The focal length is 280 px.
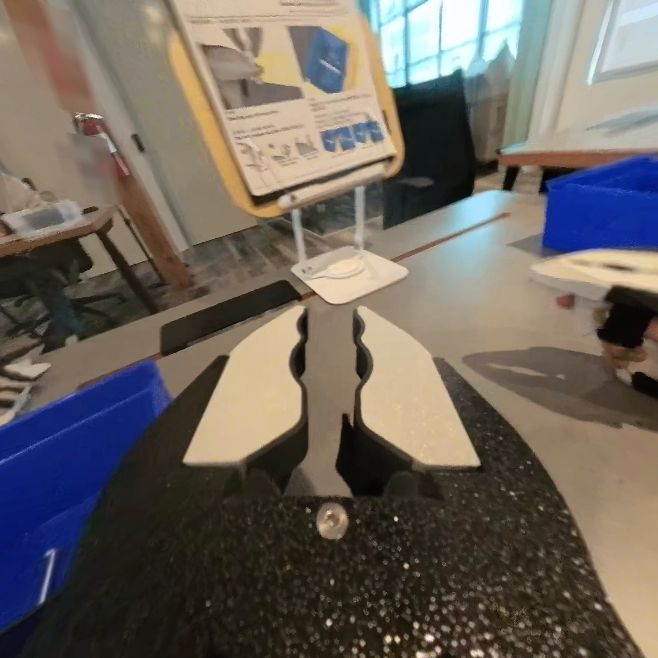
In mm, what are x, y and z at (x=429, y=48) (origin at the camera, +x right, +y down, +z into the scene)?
(1524, -4251, 4184)

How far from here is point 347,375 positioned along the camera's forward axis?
0.34 m

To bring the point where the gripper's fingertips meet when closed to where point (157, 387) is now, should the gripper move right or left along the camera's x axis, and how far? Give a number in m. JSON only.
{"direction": "left", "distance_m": 0.144}

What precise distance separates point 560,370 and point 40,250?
6.252 ft

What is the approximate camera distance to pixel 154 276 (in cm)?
286.2

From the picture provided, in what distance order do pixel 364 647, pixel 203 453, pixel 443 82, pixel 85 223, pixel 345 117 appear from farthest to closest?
pixel 85 223 > pixel 443 82 > pixel 345 117 > pixel 203 453 > pixel 364 647

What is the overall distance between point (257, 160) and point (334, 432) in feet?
1.24

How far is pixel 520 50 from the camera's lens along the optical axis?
3.03 m

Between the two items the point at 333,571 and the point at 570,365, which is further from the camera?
the point at 570,365

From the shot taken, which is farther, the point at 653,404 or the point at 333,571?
the point at 653,404

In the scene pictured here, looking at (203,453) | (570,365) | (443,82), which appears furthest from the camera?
(443,82)

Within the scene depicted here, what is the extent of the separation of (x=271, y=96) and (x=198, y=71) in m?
0.09

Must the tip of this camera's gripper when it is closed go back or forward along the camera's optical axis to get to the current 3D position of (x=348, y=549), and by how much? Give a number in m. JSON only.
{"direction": "back", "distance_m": 0.098}

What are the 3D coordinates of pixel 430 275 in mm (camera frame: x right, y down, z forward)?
(180, -95, 490)

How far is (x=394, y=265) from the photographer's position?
54.0 cm

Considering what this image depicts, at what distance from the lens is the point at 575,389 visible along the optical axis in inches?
10.46

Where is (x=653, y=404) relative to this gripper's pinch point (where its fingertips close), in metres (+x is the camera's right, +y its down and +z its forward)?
(0.282, 0.075, 0.097)

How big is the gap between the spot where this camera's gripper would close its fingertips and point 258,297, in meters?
0.42

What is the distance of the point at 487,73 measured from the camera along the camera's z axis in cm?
312.1

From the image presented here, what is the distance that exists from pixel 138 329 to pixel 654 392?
711 mm

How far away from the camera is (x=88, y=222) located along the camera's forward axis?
4.367 feet

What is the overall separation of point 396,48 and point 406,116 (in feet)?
17.01

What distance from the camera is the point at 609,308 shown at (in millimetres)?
217

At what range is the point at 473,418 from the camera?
2.89 inches

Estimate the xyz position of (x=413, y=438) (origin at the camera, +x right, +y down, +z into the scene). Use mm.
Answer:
(21, 27, 68)

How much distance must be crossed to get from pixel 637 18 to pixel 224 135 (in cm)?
449.7

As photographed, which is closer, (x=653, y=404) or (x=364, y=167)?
(x=653, y=404)
